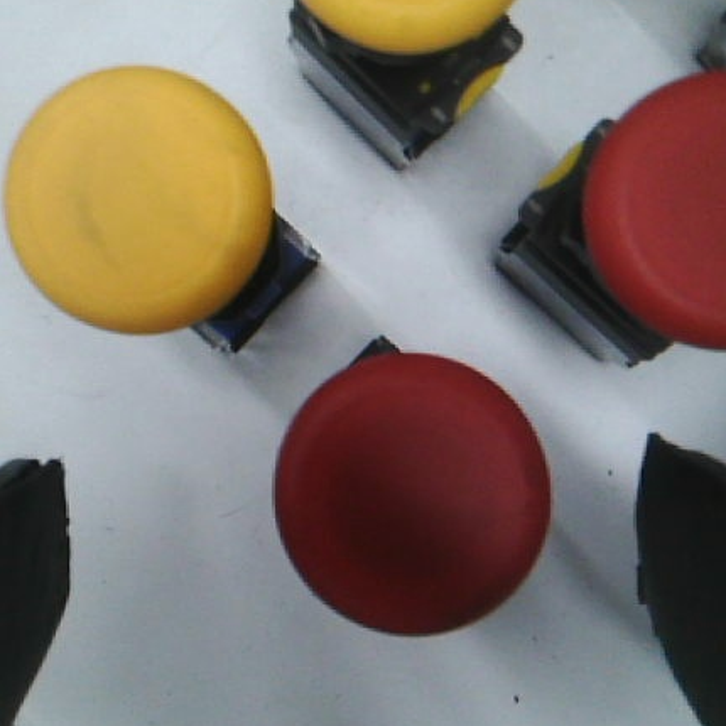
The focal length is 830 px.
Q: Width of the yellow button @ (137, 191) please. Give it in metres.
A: 0.037 metres
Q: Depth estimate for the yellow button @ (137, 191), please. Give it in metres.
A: 0.115 metres
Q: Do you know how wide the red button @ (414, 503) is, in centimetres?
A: 3.7 centimetres
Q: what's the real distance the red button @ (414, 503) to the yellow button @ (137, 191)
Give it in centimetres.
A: 5.7 centimetres
